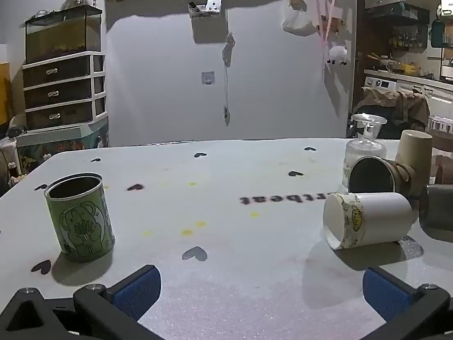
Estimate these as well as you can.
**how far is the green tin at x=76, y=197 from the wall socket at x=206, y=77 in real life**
Around 108.7 centimetres.

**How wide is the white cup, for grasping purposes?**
Around 5.8 centimetres.

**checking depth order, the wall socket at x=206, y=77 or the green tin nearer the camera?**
The green tin.

